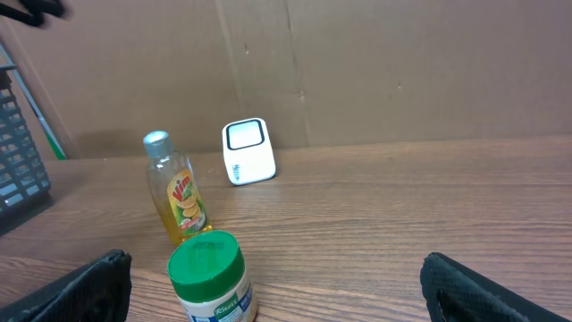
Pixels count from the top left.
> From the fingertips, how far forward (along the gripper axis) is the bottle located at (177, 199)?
24.4 cm
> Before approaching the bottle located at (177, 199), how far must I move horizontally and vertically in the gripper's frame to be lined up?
Left 13.8 cm, then down 13.0 cm
